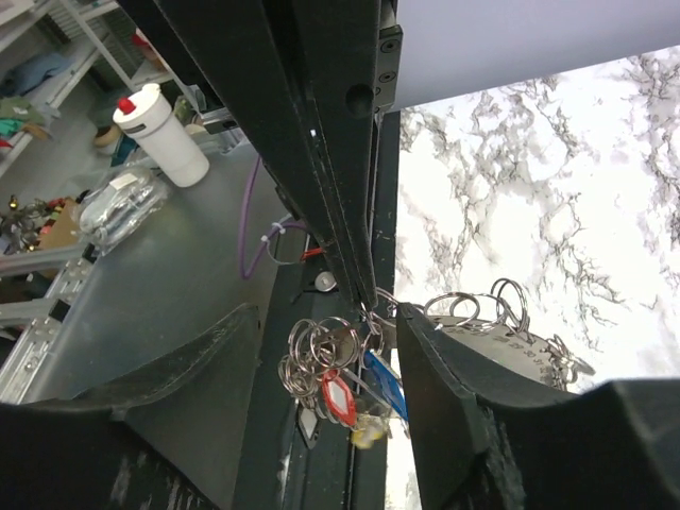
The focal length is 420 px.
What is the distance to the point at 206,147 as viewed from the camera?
0.831 meters

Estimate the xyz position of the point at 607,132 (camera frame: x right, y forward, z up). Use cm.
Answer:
(33.7, 52.6, 15.9)

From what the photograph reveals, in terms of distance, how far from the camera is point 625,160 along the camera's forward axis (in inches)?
19.38

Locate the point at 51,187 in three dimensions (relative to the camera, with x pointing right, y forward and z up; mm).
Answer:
(-1550, 2194, 371)

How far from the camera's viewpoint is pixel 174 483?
0.245ft

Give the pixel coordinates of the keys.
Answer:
[338,398]

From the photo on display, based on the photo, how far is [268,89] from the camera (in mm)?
106

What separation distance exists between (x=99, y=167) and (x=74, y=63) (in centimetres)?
58.1

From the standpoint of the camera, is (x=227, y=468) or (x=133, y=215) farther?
(x=133, y=215)

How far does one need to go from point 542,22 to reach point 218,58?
66.8 cm

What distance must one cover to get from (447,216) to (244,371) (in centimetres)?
45.0

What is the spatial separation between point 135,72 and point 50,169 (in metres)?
0.755

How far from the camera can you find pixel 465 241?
503 mm

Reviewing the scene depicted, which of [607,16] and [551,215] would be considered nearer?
[551,215]

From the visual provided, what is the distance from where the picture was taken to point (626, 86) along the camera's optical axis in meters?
0.561

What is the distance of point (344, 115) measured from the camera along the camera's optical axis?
116mm

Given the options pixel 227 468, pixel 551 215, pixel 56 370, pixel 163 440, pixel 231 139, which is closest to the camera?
pixel 163 440

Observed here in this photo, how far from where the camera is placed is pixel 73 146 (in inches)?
95.19
